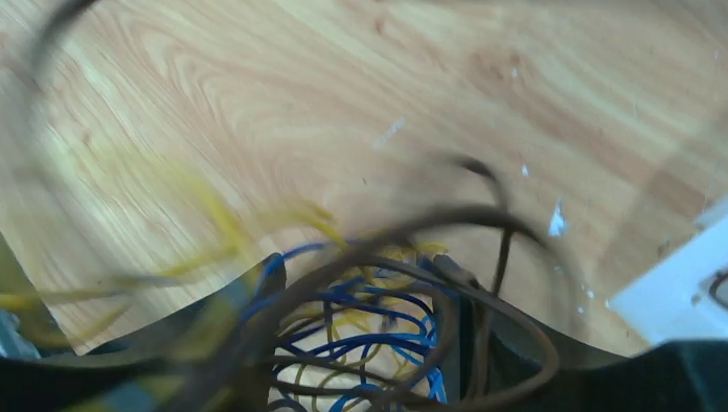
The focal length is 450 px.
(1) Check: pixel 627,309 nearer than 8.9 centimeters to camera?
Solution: Nope
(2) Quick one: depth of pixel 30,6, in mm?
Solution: 359 millimeters
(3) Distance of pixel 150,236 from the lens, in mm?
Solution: 267 millimeters
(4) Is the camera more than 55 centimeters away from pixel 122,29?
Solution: Nope
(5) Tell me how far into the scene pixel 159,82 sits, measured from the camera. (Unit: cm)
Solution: 30 centimeters
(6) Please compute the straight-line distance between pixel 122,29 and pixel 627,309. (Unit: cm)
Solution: 35 centimeters
